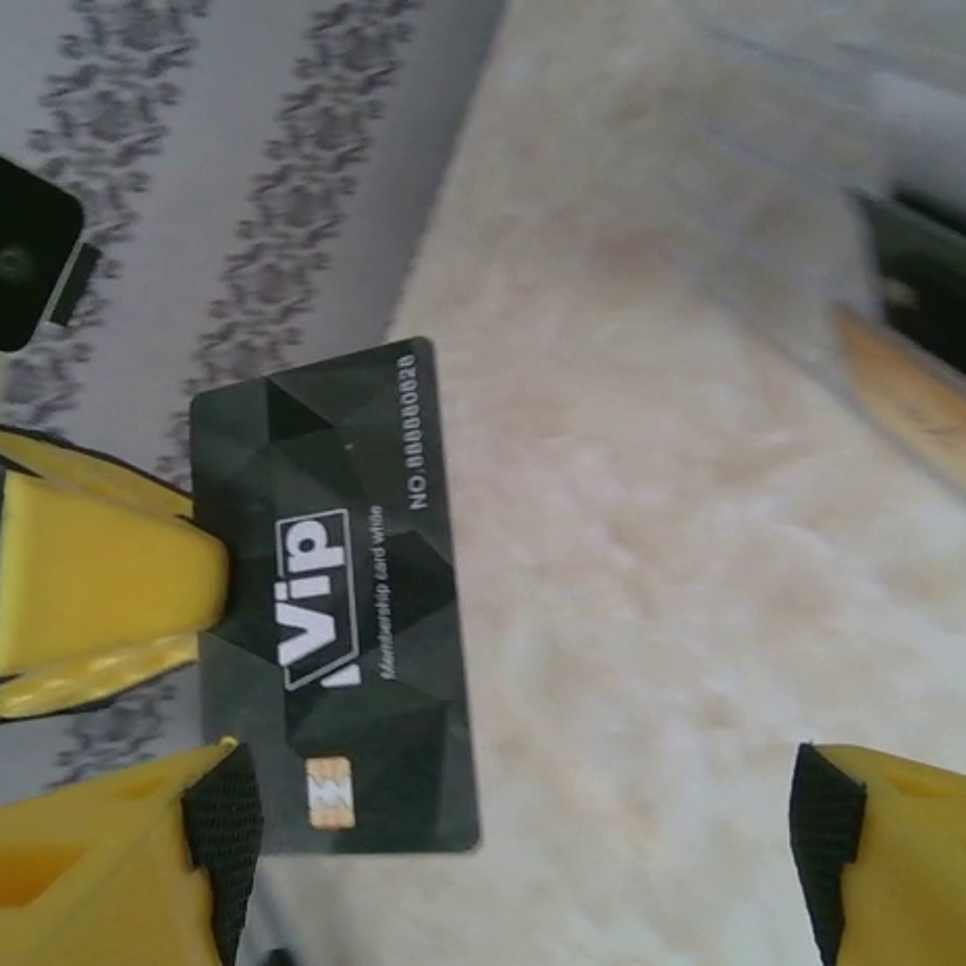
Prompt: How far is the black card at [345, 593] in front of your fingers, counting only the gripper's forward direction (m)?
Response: 0.050

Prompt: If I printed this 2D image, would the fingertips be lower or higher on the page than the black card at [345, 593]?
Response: lower

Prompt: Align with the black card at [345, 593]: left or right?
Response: left

